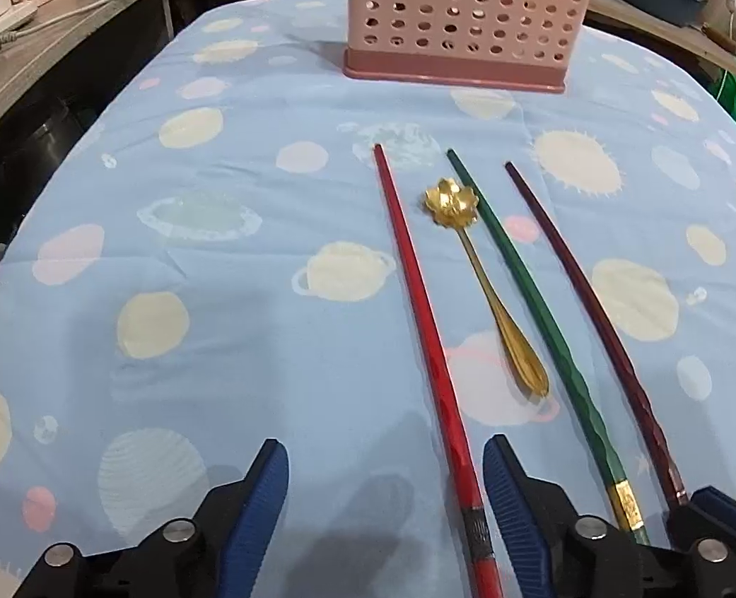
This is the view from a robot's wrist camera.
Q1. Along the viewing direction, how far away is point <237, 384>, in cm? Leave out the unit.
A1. 16.2

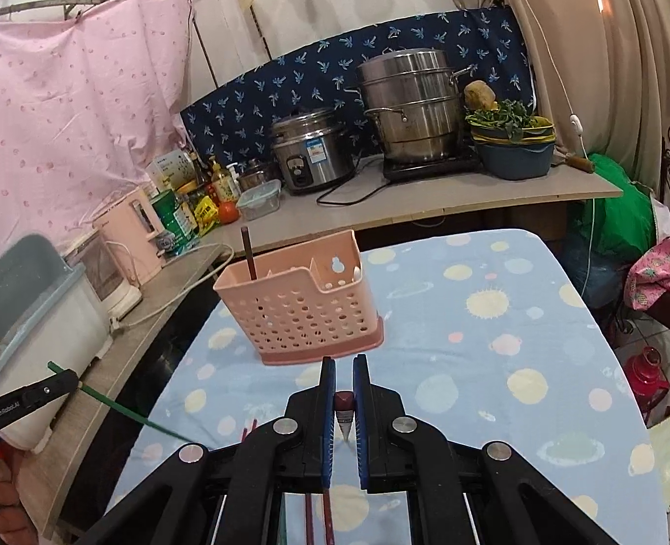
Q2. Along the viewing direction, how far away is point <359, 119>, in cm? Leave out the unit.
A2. 109.3

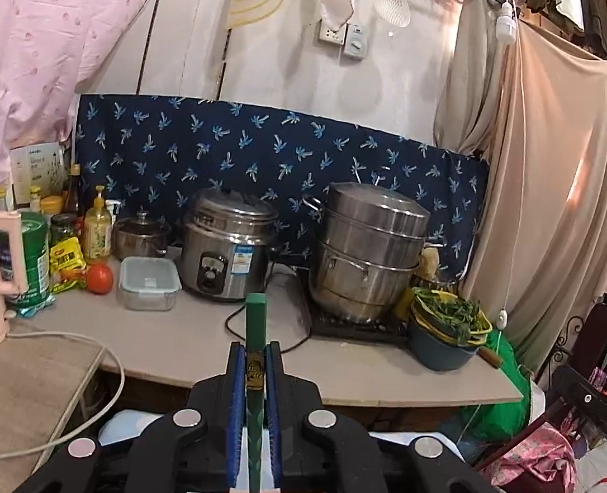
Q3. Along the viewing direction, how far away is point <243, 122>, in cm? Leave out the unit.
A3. 100.8

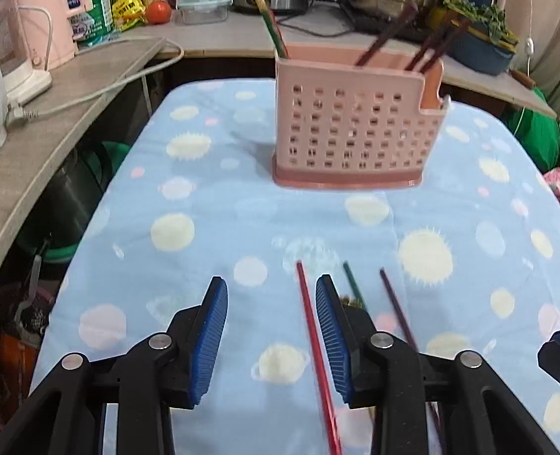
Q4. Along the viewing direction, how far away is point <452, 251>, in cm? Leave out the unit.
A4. 28.9

